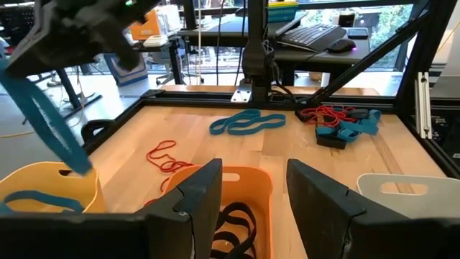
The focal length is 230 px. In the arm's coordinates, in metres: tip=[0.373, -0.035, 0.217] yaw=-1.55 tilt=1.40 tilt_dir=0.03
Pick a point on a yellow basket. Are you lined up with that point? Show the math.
Yellow basket: pixel (39, 177)
Spot straight below the gripper: below the picture
Offset right in the picture ≈ -0.332 m
Offset up in the picture ≈ 0.199 m
Picture right, in the arm's axes = (cos(yaw), sin(yaw)) = (cos(-1.55), sin(-1.55)) = (0.021, -1.000)
Picture up, in the arm's axes = (-sin(yaw), cos(yaw)) = (1.000, 0.021)
Move = offset right × picture right + offset up × picture up = -0.332 × (0.021, -1.000) + 0.199 × (1.000, 0.021) = (0.192, 0.336) m
New position = tip + move = (0.373, -0.035) + (0.192, 0.336) = (0.565, 0.301) m
Length of the move = √(0.192² + 0.336²) = 0.387 m
Lined up (within 0.02 m)? 0.387 ≥ 0.02, so no
